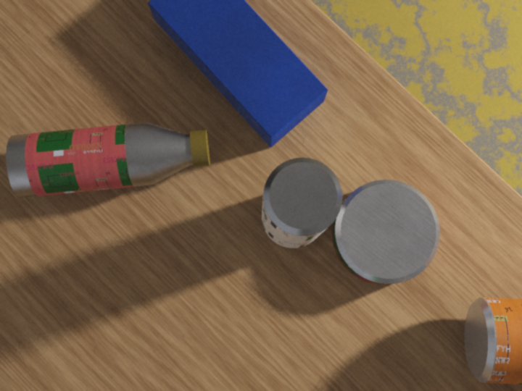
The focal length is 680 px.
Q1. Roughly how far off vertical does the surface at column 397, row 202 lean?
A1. 90°

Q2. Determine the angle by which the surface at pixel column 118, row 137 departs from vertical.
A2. 66°

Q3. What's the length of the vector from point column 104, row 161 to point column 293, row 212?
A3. 17.4 cm

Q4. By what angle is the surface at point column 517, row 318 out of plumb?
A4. 57°

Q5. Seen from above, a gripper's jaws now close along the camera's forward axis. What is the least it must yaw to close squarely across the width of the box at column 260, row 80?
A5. 48°

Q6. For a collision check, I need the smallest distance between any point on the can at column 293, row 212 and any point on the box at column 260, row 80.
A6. 3.7 cm

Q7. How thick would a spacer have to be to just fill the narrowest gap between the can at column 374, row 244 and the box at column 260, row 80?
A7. 7.6 cm

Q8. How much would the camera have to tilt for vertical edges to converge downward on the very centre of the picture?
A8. 8°

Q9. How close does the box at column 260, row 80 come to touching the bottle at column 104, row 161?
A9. 3.4 cm

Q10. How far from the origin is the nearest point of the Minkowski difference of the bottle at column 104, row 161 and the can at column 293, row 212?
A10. 5.4 cm

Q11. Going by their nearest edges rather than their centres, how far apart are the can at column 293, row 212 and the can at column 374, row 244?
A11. 0.8 cm

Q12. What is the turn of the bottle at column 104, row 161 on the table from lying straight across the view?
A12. 6°

